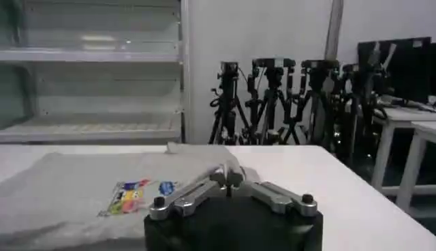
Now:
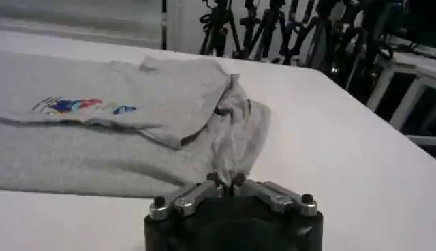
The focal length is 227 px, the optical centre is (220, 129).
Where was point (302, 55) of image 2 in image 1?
[304, 122]
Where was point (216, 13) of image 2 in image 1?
[224, 100]
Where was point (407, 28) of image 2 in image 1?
[394, 88]
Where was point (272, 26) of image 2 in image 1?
[273, 103]
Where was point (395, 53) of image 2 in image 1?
[389, 112]
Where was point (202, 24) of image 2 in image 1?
[213, 109]
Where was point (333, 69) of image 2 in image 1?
[335, 133]
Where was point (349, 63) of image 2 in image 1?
[349, 125]
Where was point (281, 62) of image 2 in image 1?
[286, 130]
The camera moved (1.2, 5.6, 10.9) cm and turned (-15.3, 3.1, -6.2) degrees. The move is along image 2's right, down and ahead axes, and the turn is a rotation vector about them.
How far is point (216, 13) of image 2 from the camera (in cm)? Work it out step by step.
Match in image 1: (224, 100)
Lens distortion: small
With the camera's turn undone = (224, 100) rotated by (15.3, -3.1, 6.2) degrees = (218, 35)
Shift in y = 35 − 13 = 22 px
Pixels from centre = 35 − 129 = -94 px
Depth = (focal length × move down − pixels from centre × move ahead) ÷ shift = (227 × 5.6 − (-94) × 10.9) ÷ 22 = (1271.2 − (-1024.6)) ÷ 22 = 2295.8 ÷ 22 = 104.4 cm
